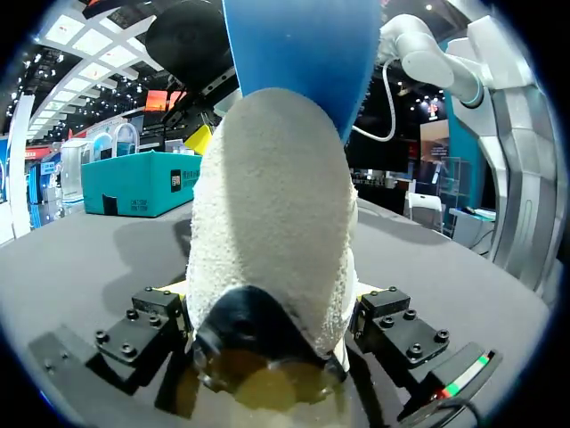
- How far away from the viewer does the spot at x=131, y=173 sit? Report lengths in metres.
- 0.311 m
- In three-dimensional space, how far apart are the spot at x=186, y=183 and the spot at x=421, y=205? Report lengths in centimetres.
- 190.6 cm
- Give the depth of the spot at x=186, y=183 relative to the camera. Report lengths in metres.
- 0.487 m
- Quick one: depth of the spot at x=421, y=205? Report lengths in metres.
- 1.444 m
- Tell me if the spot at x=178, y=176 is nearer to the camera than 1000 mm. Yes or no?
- yes
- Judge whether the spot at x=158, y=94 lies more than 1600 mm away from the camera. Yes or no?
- yes
